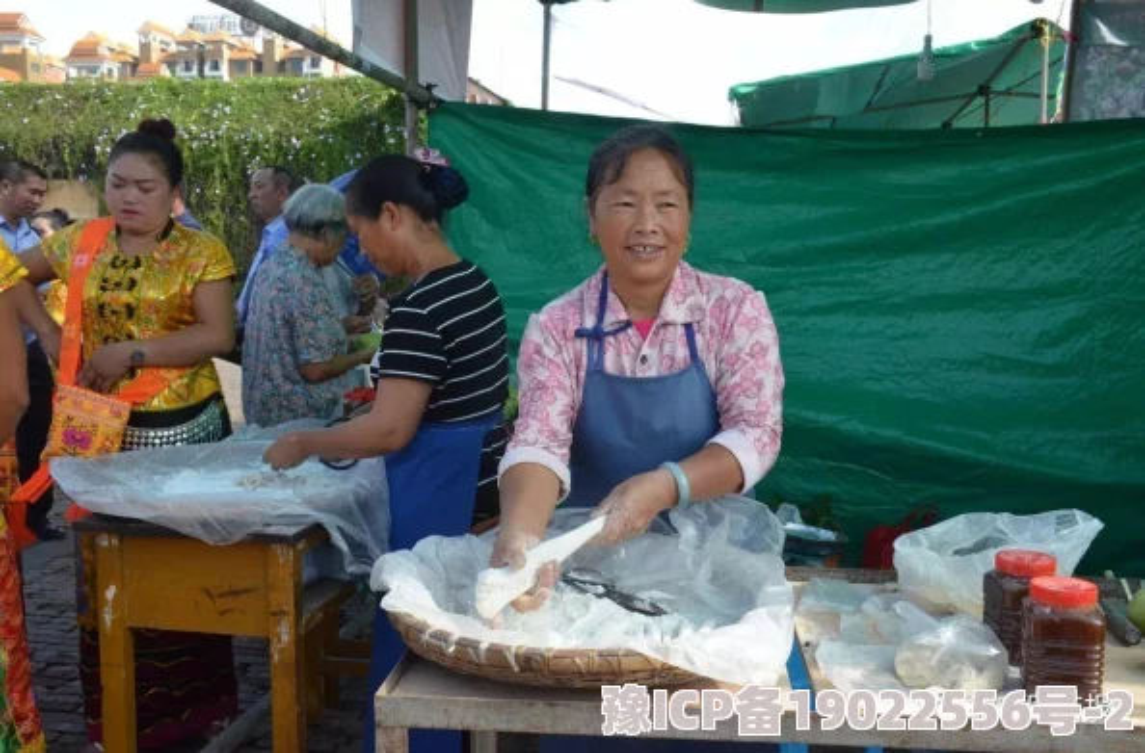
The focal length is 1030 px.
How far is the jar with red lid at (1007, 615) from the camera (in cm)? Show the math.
Edges: (1052, 555), (1009, 663)
True size ≈ 17.8 cm
Apparent size = sqrt((1052 - 1009)^2 + (663 - 555)^2) = 116 px
Distance from the camera = focal length * true size / apparent size = 1030 * 17.8 / 116 = 158.1 cm
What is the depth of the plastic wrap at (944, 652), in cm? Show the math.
Edges: (894, 656), (1007, 656)
True size ≈ 16.1 cm
Apparent size = 1007 - 894 = 113 px
Distance from the camera = focal length * true size / apparent size = 1030 * 16.1 / 113 = 146.8 cm
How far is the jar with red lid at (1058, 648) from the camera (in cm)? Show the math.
Edges: (1083, 579), (1084, 705)
True size ≈ 17.1 cm
Apparent size = sqrt((1084 - 1083)^2 + (705 - 579)^2) = 126 px
Distance from the camera = focal length * true size / apparent size = 1030 * 17.1 / 126 = 139.8 cm
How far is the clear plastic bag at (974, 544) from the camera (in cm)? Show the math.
Edges: (892, 545), (1095, 538)
True size ≈ 36.6 cm
Apparent size = sqrt((1095 - 892)^2 + (545 - 538)^2) = 203 px
Distance from the camera = focal length * true size / apparent size = 1030 * 36.6 / 203 = 185.7 cm
